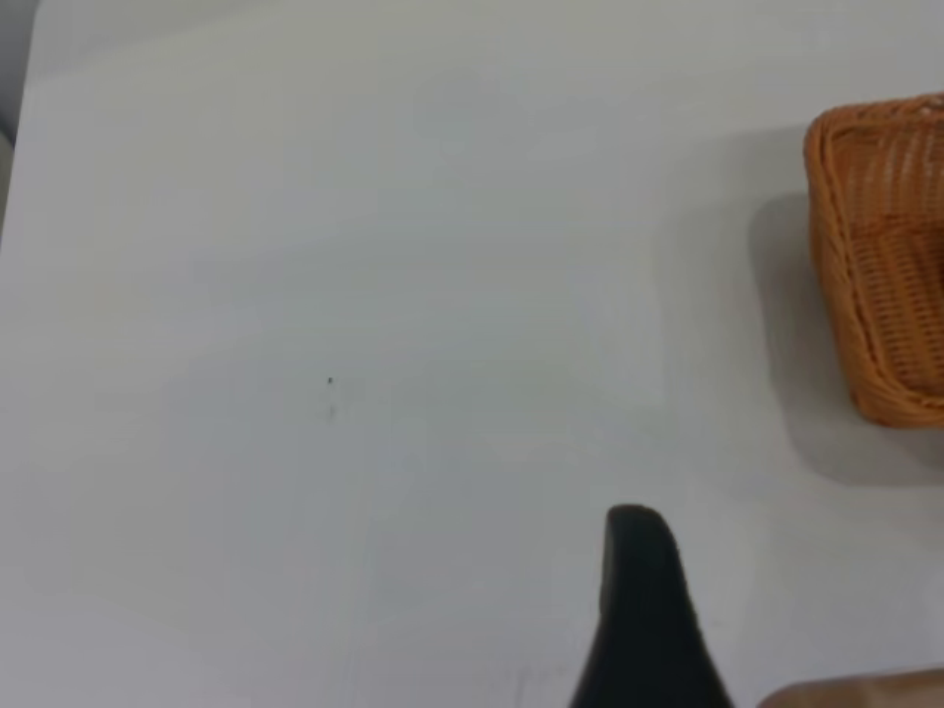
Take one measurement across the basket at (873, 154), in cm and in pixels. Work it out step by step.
True size ~ 17.7 cm
Opposite edges: (873, 103), (873, 421)
Size in pixels = 421 - 103 = 318 px
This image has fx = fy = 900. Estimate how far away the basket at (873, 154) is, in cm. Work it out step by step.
Distance = focal length * true size / size in pixels = 900 * 17.7 / 318 = 50.1 cm
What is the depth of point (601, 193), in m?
0.610
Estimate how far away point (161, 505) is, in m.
0.508
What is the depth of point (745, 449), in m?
0.518
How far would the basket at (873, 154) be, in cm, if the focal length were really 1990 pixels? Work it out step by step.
Distance = focal length * true size / size in pixels = 1990 * 17.7 / 318 = 110.8 cm
